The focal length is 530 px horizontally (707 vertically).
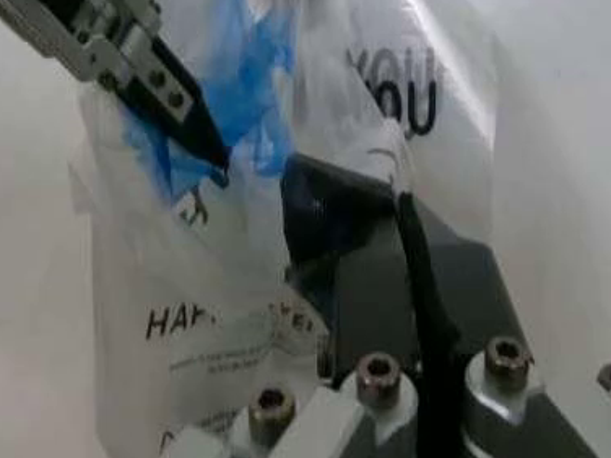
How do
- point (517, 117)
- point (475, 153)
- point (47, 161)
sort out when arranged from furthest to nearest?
1. point (47, 161)
2. point (517, 117)
3. point (475, 153)

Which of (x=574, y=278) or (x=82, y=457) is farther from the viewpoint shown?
(x=82, y=457)

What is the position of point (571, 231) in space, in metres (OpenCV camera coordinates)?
(0.227, 0.002, 0.431)

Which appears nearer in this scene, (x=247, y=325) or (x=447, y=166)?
(x=447, y=166)

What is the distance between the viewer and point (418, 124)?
15.05 inches

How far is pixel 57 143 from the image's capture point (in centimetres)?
50.6

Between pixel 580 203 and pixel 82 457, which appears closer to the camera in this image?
pixel 580 203

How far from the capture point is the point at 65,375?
0.54m

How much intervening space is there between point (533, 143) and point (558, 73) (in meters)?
0.05

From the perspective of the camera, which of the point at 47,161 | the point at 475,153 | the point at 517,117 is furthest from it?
the point at 47,161

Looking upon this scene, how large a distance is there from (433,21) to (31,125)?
14.65 inches

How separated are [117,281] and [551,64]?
39.3 cm

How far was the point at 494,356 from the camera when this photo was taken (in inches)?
3.37

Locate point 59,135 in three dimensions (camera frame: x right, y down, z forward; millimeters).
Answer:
(-226, -65, 504)

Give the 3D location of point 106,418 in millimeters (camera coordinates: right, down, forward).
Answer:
(-185, 133, 510)

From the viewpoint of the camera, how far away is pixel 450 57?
1.220 ft

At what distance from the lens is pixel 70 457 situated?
1.826 ft

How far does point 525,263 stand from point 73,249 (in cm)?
41.7

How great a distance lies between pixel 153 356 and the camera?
0.47 meters

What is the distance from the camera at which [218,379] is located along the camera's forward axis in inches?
17.95

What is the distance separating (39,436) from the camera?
56.0 centimetres

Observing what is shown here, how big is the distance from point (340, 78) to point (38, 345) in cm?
36.6

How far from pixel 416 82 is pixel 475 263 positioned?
0.940 ft
